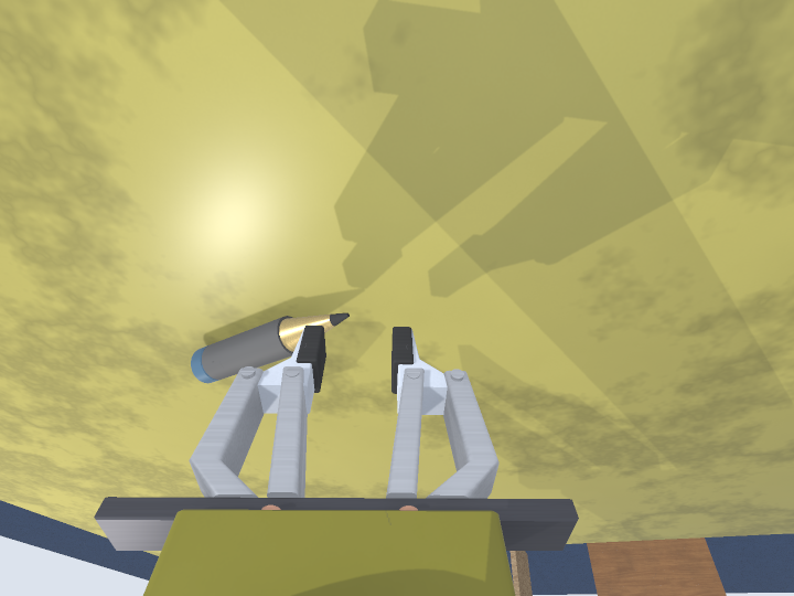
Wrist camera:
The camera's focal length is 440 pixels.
**Question:** Fingertips to the marker: how far (mm)?
**Answer:** 50 millimetres

**Question:** How far is the spot at x=122, y=242 from my fingertips (mm)?
**Answer:** 103 millimetres

**Question:** Compute the distance along the gripper's forward axis from the finger tips to the spot at x=126, y=398. (Unit: mm)
**Answer:** 53 millimetres

